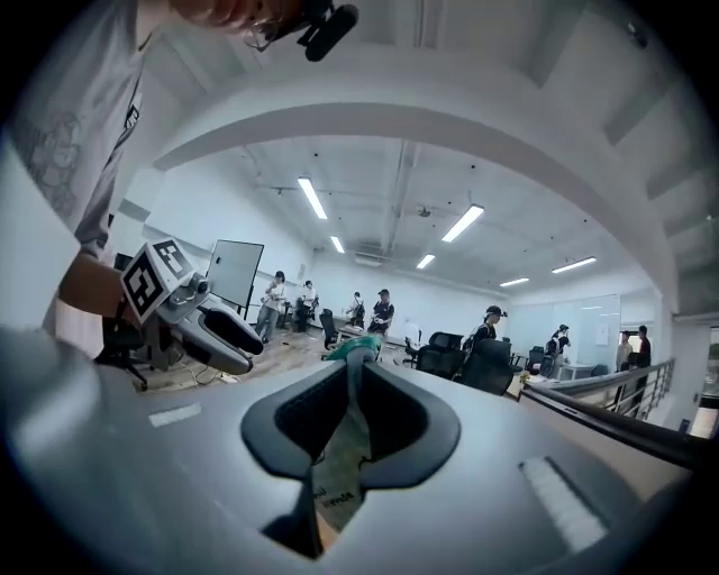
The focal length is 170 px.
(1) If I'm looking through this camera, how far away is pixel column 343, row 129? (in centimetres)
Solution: 79.1
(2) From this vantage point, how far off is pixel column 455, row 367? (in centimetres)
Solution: 140.0
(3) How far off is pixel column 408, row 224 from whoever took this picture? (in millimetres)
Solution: 4193
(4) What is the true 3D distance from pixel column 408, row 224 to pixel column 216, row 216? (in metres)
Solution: 4.242
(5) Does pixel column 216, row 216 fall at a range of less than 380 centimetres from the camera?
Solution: yes
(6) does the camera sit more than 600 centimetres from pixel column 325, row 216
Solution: no
